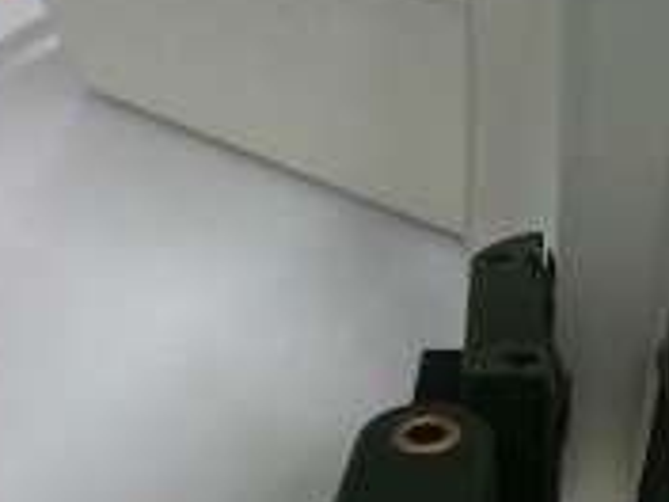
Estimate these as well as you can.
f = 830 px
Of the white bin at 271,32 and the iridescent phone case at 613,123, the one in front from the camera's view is the iridescent phone case.
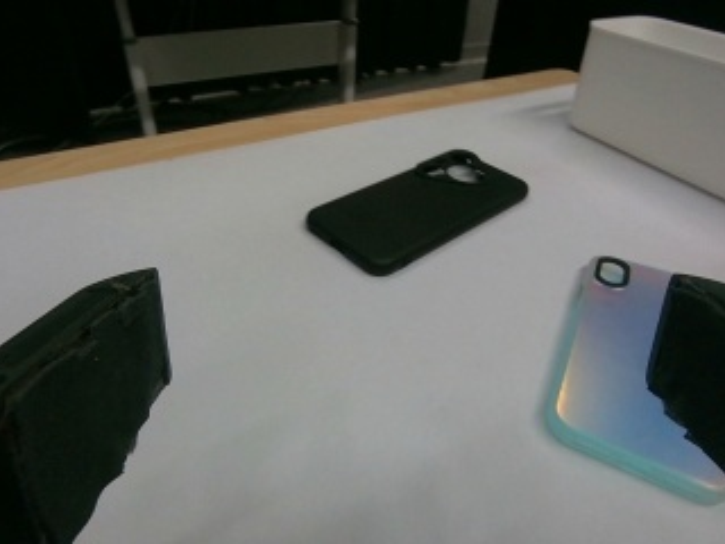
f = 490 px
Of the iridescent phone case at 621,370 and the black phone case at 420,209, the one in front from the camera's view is the iridescent phone case.
